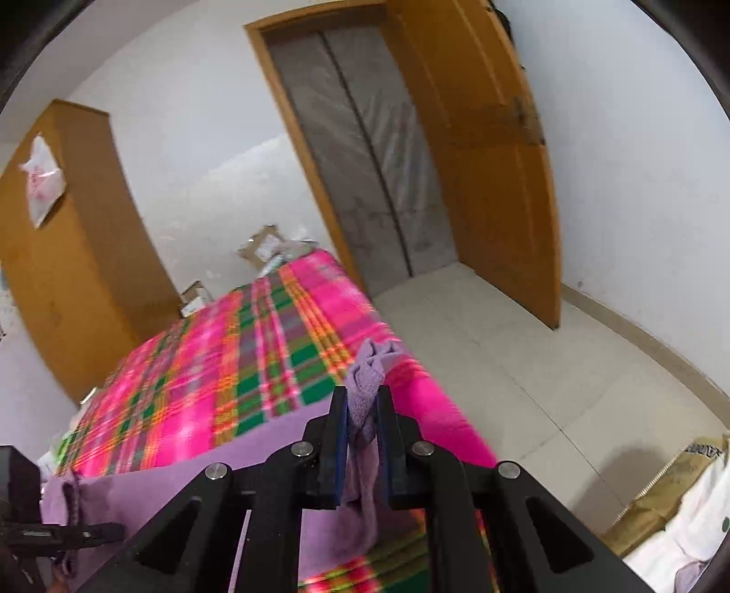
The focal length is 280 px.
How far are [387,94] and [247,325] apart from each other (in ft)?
5.87

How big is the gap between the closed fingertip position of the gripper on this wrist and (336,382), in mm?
137

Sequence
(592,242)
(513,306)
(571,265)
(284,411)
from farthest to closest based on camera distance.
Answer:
(513,306) > (571,265) > (592,242) > (284,411)

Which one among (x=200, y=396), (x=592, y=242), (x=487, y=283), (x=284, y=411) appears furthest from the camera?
(x=487, y=283)

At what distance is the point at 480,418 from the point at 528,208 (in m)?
0.87

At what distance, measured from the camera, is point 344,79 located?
1.29 m

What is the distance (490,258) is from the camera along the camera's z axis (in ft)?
4.93

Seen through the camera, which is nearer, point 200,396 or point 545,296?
point 200,396

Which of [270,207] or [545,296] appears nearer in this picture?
[545,296]

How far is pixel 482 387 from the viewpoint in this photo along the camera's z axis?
104.5 cm

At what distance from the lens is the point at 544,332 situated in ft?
3.73

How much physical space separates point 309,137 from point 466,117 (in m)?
0.93

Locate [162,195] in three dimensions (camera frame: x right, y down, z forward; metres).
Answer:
(-1.110, -0.692, 1.148)

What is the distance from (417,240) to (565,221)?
106.6 cm

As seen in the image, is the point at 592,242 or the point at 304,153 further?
the point at 304,153

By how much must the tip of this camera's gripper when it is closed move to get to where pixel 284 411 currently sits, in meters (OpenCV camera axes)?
(-0.074, 0.050, 0.120)

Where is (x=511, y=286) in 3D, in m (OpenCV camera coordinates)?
(0.827, -0.185, 1.388)

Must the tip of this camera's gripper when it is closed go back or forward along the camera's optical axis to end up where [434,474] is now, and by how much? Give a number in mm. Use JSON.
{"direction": "back", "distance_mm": 62}

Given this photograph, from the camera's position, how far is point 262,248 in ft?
4.25

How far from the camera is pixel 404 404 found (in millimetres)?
210

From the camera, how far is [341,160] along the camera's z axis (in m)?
1.55

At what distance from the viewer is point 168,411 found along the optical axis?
315 mm

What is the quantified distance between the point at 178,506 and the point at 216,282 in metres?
1.63

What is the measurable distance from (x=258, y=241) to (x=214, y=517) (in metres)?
1.41

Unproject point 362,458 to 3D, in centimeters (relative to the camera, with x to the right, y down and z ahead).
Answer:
(0.0, 6.1, 11.3)

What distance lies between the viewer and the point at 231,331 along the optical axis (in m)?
0.47

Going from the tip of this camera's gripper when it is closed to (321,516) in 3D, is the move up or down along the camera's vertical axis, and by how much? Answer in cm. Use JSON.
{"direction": "down", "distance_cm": 8.0}
